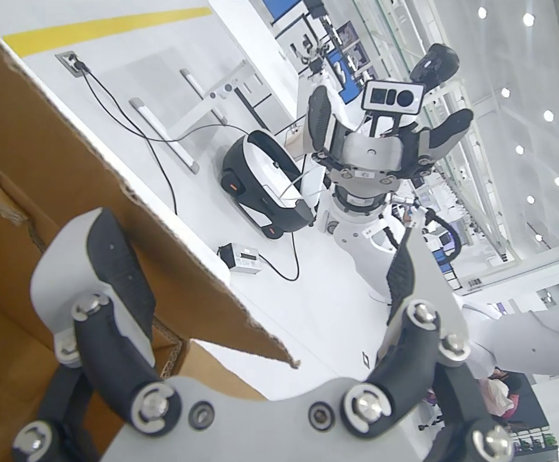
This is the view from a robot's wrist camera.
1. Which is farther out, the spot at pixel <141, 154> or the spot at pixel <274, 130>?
the spot at pixel <274, 130>
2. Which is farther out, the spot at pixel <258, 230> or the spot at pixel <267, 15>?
the spot at pixel <267, 15>
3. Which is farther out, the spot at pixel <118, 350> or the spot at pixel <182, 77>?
the spot at pixel <182, 77>
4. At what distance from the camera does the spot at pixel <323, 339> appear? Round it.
7 feet
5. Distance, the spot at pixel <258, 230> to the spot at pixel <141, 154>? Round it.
3 feet
